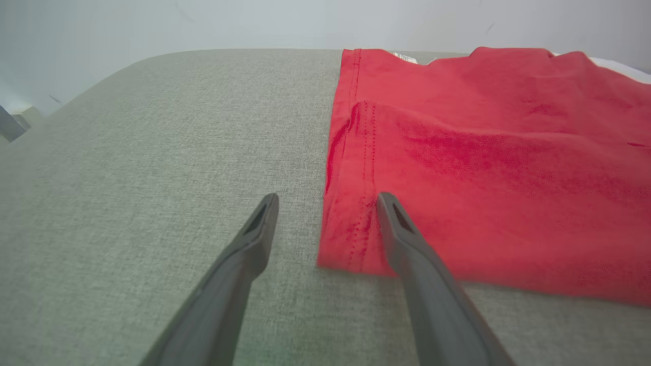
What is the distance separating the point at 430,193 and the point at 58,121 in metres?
0.34

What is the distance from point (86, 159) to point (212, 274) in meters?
0.18

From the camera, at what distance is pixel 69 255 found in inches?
4.85

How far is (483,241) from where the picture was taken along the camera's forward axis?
11.1 centimetres

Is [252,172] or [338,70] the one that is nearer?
[252,172]

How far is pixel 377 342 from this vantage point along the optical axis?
97mm

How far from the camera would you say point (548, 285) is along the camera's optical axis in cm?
10.4

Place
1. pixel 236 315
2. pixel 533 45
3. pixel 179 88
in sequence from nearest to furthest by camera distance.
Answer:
pixel 236 315 < pixel 179 88 < pixel 533 45

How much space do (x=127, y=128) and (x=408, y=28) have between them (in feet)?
1.60

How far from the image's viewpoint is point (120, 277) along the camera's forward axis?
0.377 feet

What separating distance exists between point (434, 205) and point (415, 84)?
141mm

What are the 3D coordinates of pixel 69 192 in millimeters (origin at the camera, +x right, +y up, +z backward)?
(-167, 1, -152)

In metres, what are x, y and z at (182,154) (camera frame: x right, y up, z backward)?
(-0.099, 0.028, -0.168)

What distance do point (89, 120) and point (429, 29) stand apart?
537mm

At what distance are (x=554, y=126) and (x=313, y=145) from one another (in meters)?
0.16

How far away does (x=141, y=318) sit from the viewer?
10.4cm

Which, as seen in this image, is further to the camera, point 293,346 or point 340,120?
point 340,120

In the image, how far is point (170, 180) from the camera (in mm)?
153

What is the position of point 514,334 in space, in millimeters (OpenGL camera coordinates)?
(75, -57, -97)

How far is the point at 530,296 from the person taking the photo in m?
0.11

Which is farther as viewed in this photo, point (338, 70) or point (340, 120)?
point (338, 70)

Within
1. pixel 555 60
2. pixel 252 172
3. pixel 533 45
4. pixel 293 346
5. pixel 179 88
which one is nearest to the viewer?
pixel 293 346

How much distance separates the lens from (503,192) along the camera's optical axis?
0.432 ft
